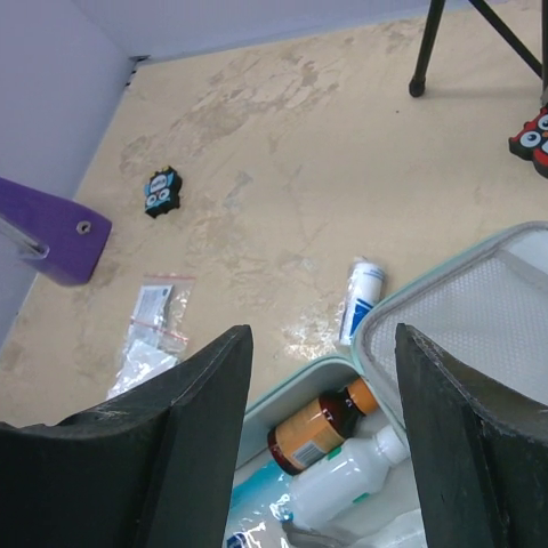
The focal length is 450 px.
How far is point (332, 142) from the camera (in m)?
0.55
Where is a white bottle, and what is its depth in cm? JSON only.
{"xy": [351, 474], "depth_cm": 34.5}
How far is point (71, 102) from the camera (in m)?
0.79
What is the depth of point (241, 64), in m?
0.69
